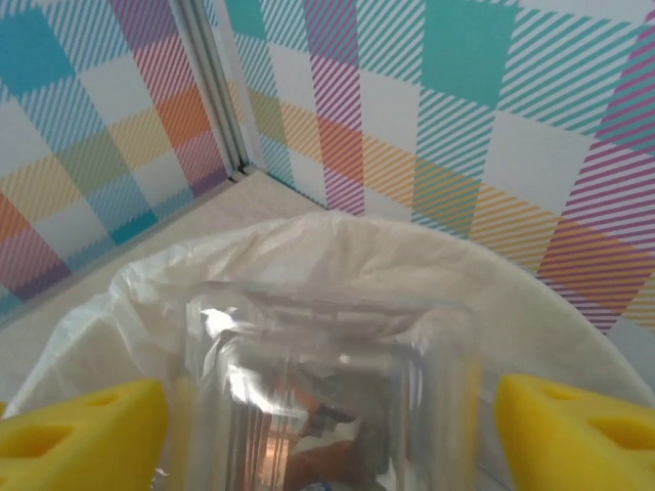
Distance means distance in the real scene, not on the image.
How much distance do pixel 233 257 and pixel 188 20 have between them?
1.853 ft

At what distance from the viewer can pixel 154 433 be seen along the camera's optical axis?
0.286 feet

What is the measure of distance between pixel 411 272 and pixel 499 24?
25.1 centimetres

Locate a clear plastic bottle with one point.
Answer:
(329,389)

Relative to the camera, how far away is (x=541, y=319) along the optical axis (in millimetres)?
179

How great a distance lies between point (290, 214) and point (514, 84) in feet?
1.36

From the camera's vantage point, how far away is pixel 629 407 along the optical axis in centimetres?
7.2

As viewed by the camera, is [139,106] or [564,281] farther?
[139,106]

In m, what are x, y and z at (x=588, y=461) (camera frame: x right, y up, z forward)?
(0.042, -0.034, 0.062)

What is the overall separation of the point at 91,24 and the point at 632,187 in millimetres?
684

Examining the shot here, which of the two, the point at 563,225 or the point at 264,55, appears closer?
the point at 563,225

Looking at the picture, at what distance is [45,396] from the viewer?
20.1cm

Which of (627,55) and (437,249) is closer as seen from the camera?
(437,249)

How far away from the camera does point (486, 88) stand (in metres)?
0.38

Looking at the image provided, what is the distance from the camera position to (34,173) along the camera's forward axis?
600mm

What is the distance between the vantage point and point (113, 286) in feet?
0.72

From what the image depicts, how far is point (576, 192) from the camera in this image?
369 millimetres

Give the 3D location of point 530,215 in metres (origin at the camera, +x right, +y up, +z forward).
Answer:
(0.218, 0.033, 0.420)
